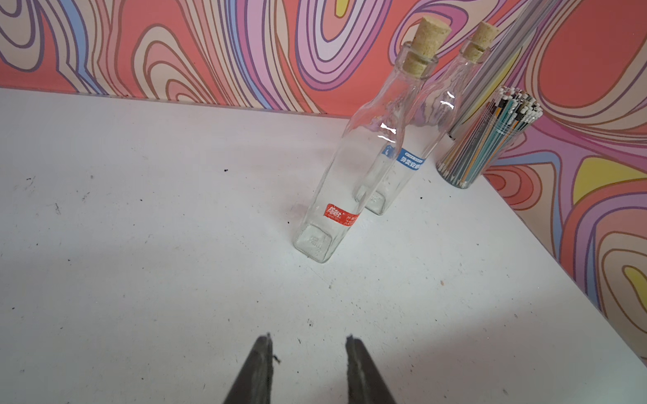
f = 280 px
**Looking at this photo, would you say the surface at (416, 41) is nearer to the camera than the surface at (621, 308)?
[A] No
[B] Yes**
B

**What's the length of the vector from the surface at (580, 329) to the surface at (621, 308)?
[A] 11 cm
[B] 16 cm
[C] 24 cm
[D] 7 cm**
B

**How far away does the surface at (580, 329) sit from the point where this was shot?
[A] 34 cm
[B] 48 cm**
B

**How far are the surface at (416, 41) and the surface at (140, 323) from each other?
[A] 73 cm
[B] 34 cm
[C] 50 cm**
B

**I'm trying to figure out if the surface at (140, 323) or the surface at (37, 76) is closer to the camera. Which?
[A] the surface at (140, 323)
[B] the surface at (37, 76)**
A

**Camera distance of the surface at (37, 381)?
[A] 12 cm
[B] 7 cm
[C] 36 cm
[D] 21 cm**
D

**Give me the depth of the surface at (524, 249).
[A] 110 cm
[B] 29 cm
[C] 56 cm**
C

